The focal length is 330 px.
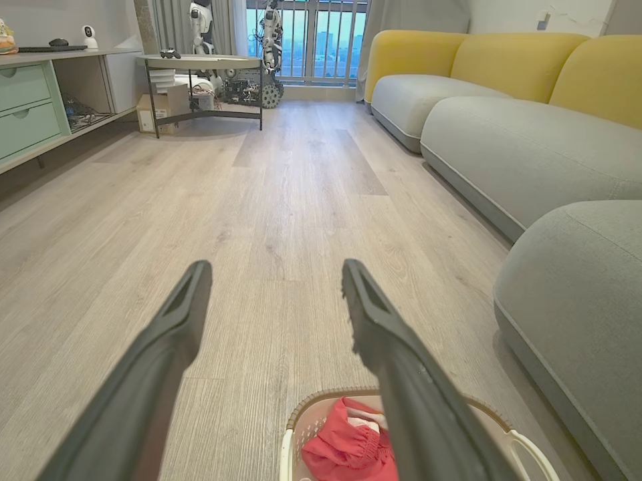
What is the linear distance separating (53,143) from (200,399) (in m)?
1.361

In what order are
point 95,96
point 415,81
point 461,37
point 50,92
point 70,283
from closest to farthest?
point 70,283 < point 50,92 < point 95,96 < point 415,81 < point 461,37

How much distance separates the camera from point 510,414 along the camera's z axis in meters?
0.629

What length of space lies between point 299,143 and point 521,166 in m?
1.337

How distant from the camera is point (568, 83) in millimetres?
1589

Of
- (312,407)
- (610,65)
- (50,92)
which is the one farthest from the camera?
(610,65)

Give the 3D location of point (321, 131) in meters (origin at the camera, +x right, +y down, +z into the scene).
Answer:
(-0.004, -0.793, 2.342)

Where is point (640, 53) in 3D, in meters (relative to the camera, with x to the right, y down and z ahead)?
(1.211, -0.709, 1.257)

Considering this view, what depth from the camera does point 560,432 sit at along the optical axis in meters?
0.606

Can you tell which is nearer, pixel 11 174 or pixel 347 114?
pixel 11 174

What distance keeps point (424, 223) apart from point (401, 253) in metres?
0.250

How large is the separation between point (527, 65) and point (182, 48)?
279.2 cm

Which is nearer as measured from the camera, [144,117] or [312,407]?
[312,407]

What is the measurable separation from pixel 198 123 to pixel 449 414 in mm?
2654

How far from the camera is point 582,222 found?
57.2 centimetres

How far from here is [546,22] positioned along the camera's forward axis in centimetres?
210.8

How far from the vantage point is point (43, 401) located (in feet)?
1.783

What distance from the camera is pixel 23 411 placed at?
52.4 cm

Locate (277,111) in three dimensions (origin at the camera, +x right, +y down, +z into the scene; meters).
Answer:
(-0.398, -1.186, 2.912)

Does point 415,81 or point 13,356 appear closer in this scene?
point 13,356

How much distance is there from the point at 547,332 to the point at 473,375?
0.598 feet

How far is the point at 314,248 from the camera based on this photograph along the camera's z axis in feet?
3.416

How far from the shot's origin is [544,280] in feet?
1.954
